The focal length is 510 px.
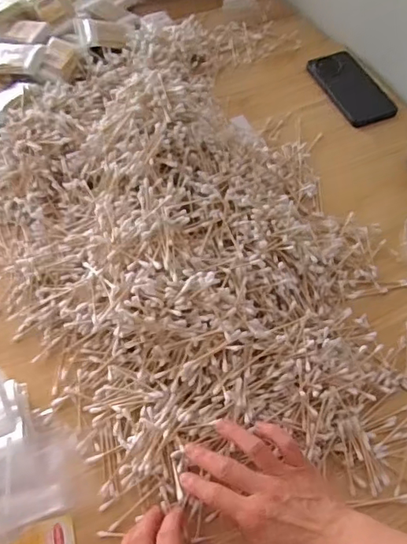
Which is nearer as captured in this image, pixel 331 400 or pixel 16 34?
pixel 331 400

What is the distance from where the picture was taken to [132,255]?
534 millimetres

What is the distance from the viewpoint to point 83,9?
2.795ft

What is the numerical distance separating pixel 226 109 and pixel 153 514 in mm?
561

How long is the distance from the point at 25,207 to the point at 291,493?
0.451 meters

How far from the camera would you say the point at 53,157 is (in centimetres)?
65.0

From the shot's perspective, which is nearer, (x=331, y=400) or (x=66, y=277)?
(x=331, y=400)

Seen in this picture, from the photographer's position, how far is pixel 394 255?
0.589m

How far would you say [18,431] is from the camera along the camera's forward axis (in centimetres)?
47.3

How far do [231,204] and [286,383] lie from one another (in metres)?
0.215

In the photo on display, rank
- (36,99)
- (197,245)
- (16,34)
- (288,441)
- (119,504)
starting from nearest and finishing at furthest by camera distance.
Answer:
(288,441) → (119,504) → (197,245) → (36,99) → (16,34)

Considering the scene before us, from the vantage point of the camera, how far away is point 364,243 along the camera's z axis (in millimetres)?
599

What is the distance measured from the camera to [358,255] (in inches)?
23.13

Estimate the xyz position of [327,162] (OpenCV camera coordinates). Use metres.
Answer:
(0.169, -0.148, 0.703)

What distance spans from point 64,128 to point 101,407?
35.6 cm

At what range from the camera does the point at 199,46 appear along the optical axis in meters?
0.805

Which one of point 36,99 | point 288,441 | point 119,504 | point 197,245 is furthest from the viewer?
point 36,99

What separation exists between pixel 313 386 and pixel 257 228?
179 millimetres

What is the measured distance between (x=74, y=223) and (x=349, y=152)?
378 mm

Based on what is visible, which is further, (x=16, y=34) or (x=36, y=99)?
(x=16, y=34)

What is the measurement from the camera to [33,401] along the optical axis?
0.535 metres

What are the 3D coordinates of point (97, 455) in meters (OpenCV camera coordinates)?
(-0.103, 0.177, 0.483)

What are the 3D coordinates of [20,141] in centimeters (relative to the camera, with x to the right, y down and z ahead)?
(-22.2, -15.6, 65.2)
